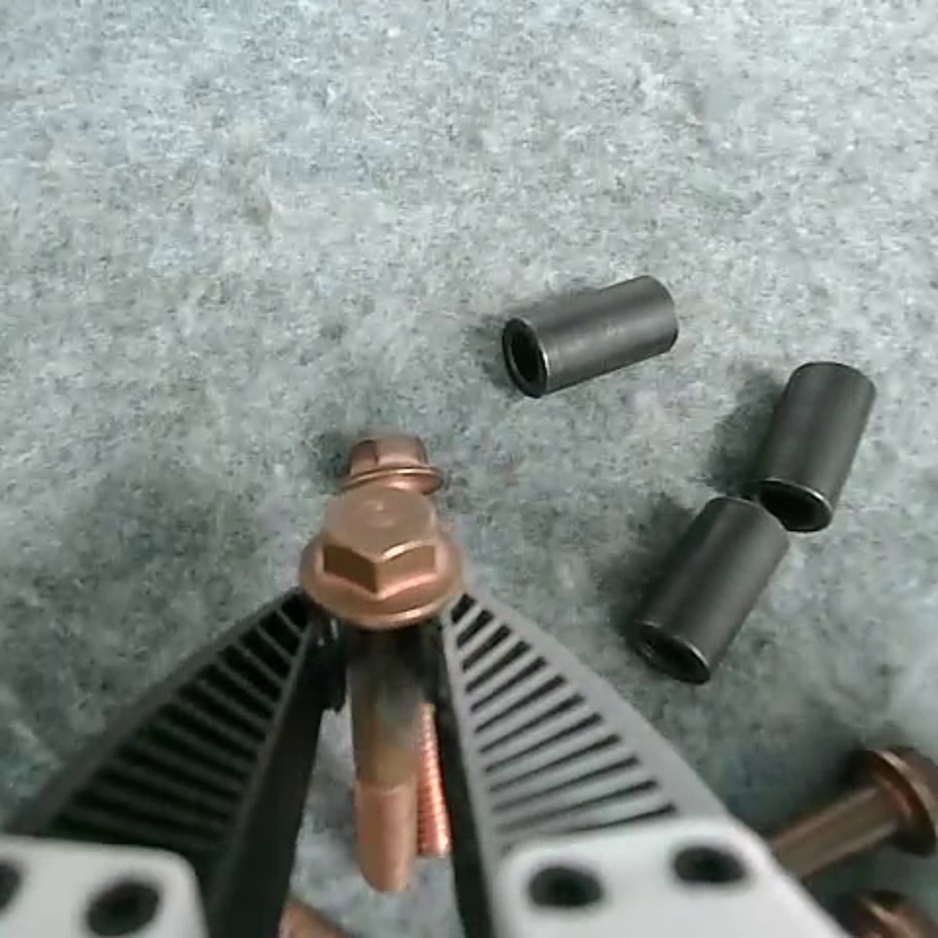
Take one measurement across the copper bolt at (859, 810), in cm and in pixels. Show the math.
Physical size ~ 1.6 cm
Opposite edges: (850, 763), (867, 851)
Size in the image = sqrt((867 - 850)**2 + (851 - 763)**2) = 90 px
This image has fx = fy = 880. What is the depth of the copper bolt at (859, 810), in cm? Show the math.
Distance from the camera = focal length * physical size / size in the image = 880 * 1.6 / 90 = 15.6 cm
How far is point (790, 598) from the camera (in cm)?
17.6
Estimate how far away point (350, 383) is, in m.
0.18
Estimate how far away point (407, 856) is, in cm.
13.7
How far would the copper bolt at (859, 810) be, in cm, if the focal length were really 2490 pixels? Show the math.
Distance from the camera = focal length * physical size / size in the image = 2490 * 1.6 / 90 = 44.3 cm
